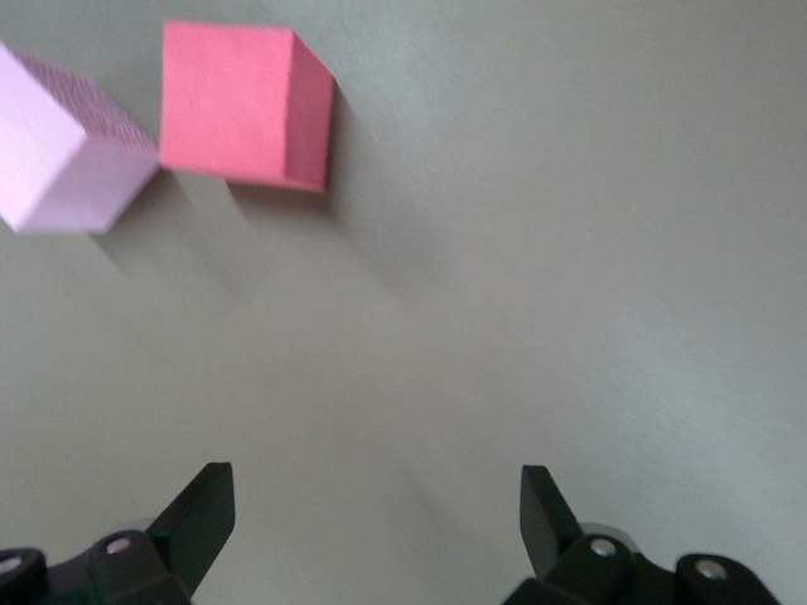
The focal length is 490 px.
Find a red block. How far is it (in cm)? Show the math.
Position in the image: (241, 109)
Endpoints: (163, 99), (331, 112)
Apparent size = √((331 − 163)² + (112 − 99)²) = 169 px
Actual size ≈ 8.0 cm
Depth = focal length × actual size ÷ apparent size = 490 × 8.0 ÷ 169 = 23.2 cm
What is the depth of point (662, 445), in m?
0.268
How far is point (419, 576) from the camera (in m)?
0.299
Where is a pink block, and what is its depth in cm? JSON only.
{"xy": [63, 159], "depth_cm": 22.5}
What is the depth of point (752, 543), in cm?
27.0
